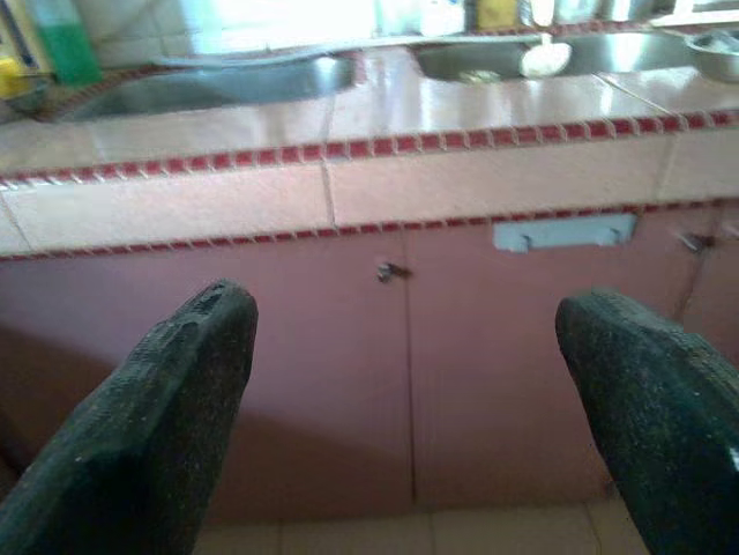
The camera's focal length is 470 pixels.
Measure how much further back the spot at pixel x=219, y=193 is relative to the spot at pixel x=624, y=402.
0.309m

